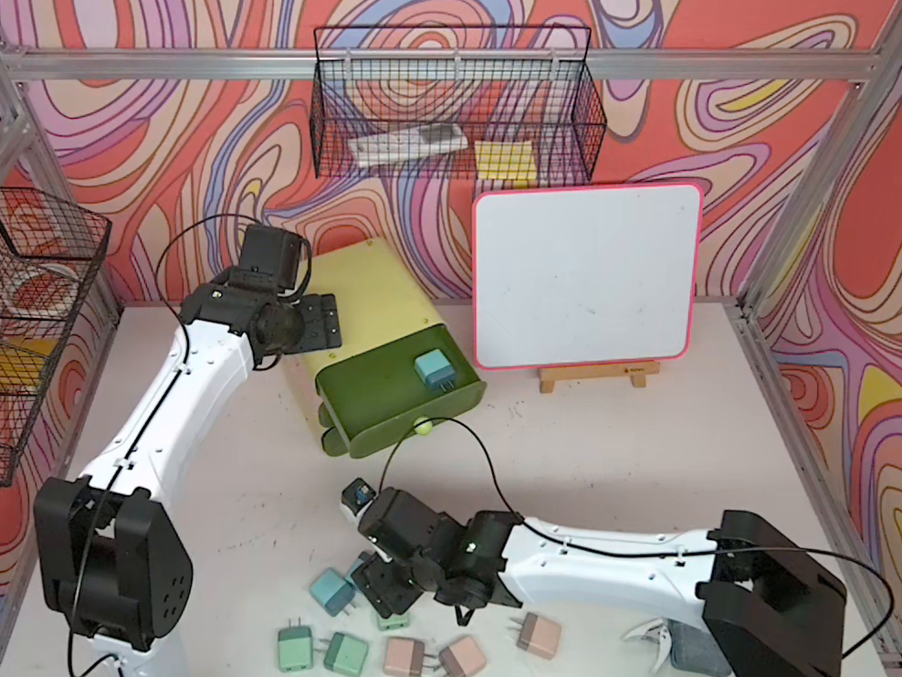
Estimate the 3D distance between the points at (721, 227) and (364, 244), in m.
0.629
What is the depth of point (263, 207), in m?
1.112
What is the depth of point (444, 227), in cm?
114.7
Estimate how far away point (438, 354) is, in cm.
92.7
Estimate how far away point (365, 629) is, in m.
0.859
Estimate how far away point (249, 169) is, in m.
1.055
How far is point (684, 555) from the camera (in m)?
0.496
